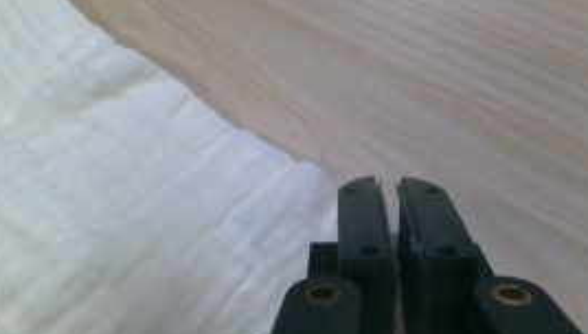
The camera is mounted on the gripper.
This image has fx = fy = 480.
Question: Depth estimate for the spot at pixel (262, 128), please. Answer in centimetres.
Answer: about 14.4 cm

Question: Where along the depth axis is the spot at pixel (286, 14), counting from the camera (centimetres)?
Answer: about 16.9 cm

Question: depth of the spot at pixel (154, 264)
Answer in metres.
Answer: about 0.111 m

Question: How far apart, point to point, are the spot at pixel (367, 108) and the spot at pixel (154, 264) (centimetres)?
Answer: about 7.2 cm

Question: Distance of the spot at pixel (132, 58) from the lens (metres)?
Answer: about 0.174 m

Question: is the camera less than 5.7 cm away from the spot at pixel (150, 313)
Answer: no

